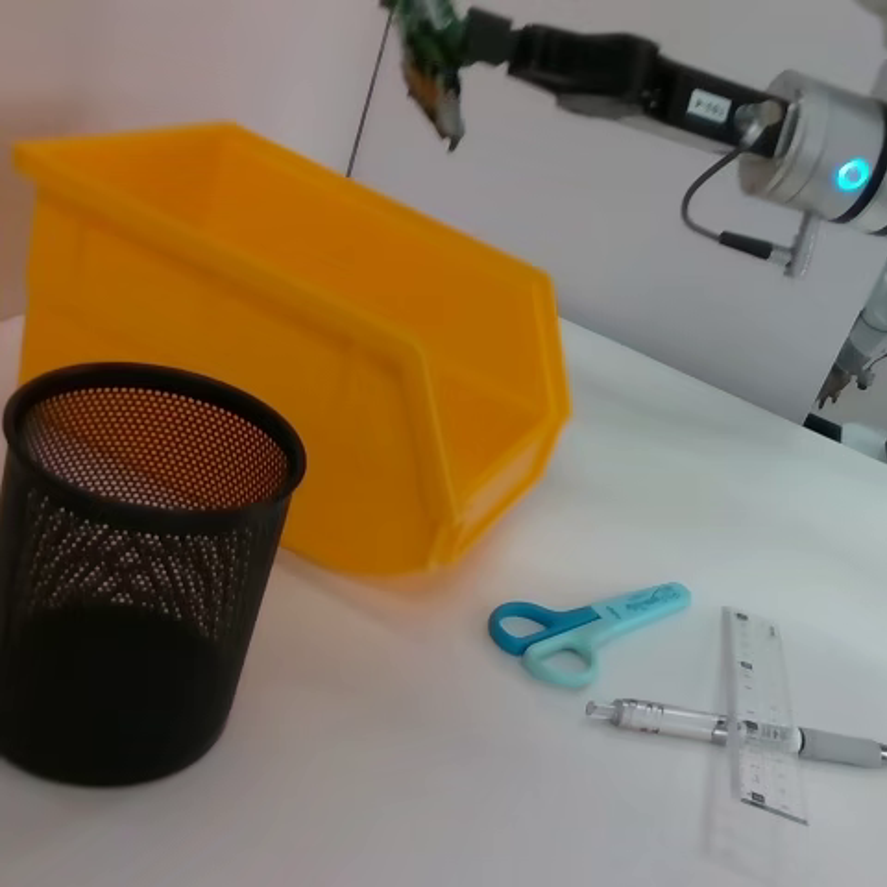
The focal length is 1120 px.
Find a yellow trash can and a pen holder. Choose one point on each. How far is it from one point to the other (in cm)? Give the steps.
Yellow trash can: at (198, 248), depth ≈ 42.6 cm
Pen holder: at (150, 475), depth ≈ 37.8 cm
Gap across the image ≈ 8.4 cm
Depth gap = 42.6 - 37.8 = 4.8 cm
Distance = sqrt(gap across the image^2 + depth gap^2) = sqrt(8.4^2 + 4.8^2) = 9.7 cm
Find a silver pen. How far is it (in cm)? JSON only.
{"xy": [638, 716], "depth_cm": 45.5}
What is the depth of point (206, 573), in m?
0.321
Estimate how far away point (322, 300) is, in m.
0.420
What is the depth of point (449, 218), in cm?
88.5
